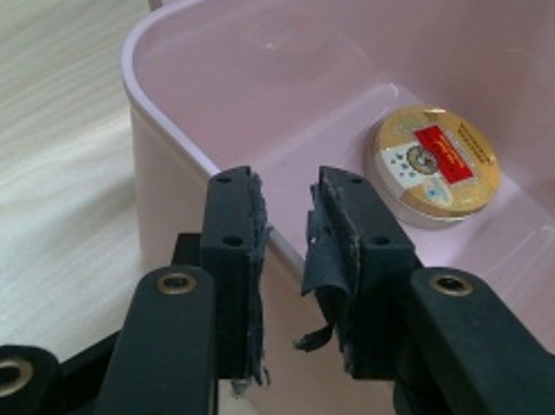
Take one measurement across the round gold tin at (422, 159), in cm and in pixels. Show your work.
True span ≈ 6.7 cm
Edges: (384, 121), (474, 211)
Span in pixels = √((474 − 384)² + (211 − 121)²) = 127 px
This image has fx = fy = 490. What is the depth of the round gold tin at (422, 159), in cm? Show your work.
Distance = focal length × true span ÷ span in pixels = 490 × 6.7 ÷ 127 = 25.9 cm
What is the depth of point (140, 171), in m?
0.15
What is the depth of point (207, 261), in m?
0.08
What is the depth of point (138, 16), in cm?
31.6
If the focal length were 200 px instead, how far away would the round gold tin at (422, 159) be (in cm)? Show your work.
Distance = focal length × true span ÷ span in pixels = 200 × 6.7 ÷ 127 = 10.6 cm
